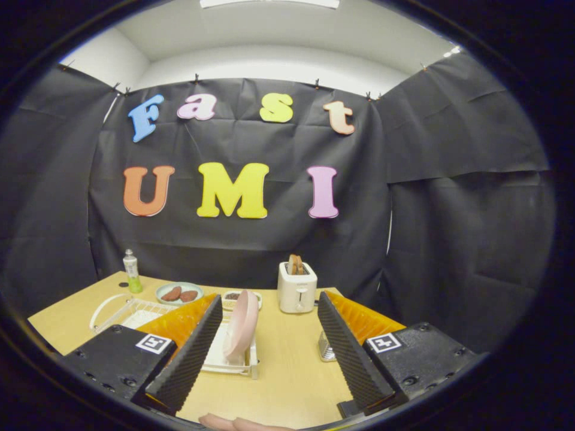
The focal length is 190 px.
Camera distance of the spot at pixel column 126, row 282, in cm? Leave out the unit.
58.8
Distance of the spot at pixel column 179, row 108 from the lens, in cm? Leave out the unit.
80.3
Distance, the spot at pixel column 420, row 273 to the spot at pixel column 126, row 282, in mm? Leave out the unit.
1370
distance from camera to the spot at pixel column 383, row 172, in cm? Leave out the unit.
101.4
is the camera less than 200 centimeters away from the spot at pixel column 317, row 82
yes
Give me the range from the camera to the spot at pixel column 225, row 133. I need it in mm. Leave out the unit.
871
